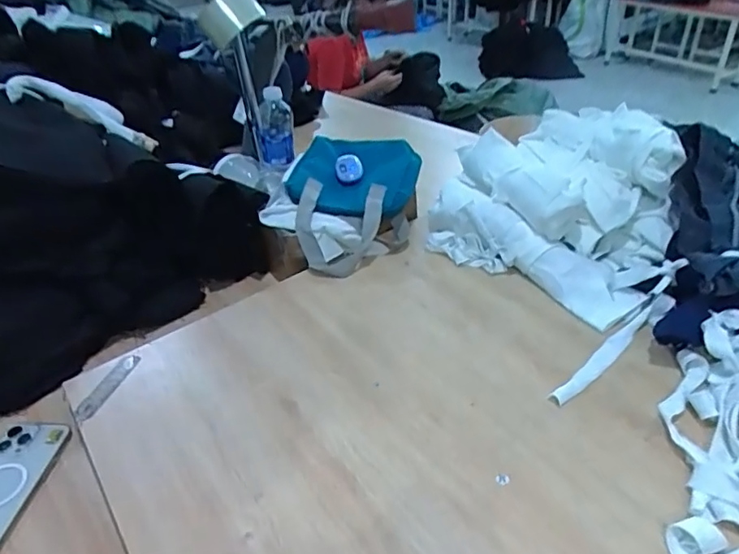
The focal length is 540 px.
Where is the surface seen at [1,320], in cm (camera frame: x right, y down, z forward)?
(-46.7, 5.5, 68.9)

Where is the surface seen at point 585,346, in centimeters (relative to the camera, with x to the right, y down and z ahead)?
(25.1, 8.1, 63.0)

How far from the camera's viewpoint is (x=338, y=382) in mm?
607

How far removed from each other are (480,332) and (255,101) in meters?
0.606

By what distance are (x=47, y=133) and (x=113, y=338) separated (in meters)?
0.292

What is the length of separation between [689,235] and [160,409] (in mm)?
648

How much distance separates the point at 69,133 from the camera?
2.477ft

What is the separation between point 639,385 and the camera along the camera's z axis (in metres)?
0.581

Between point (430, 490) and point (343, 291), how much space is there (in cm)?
31.3

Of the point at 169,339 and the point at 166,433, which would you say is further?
the point at 169,339

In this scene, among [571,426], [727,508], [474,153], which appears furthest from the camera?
[474,153]

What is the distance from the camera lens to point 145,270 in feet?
2.596

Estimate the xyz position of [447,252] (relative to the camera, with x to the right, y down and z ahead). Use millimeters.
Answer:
(113, -36, 794)

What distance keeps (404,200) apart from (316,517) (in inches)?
18.79

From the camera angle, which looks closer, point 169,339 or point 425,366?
point 425,366

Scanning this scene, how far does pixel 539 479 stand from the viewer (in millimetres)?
503

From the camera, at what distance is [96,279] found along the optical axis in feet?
2.478

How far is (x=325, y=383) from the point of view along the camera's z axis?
0.604 metres

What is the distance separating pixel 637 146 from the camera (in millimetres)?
708

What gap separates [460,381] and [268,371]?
215 mm

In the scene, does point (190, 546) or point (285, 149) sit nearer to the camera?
point (190, 546)

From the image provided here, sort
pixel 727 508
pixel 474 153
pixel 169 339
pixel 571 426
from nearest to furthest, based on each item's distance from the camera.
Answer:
pixel 727 508
pixel 571 426
pixel 169 339
pixel 474 153

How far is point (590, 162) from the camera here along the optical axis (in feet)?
2.478
